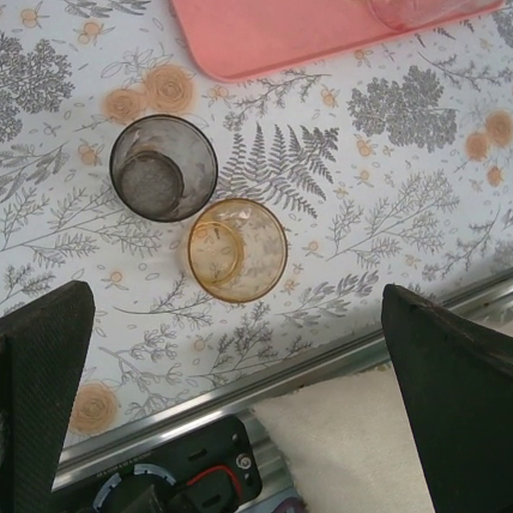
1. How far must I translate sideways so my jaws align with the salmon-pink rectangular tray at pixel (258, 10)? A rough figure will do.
19 millimeters to the right
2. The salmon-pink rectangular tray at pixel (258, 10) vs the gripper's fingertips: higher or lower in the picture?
higher
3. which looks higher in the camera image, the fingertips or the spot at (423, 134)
the spot at (423, 134)
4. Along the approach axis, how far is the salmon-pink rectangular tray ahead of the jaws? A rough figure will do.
350 millimeters
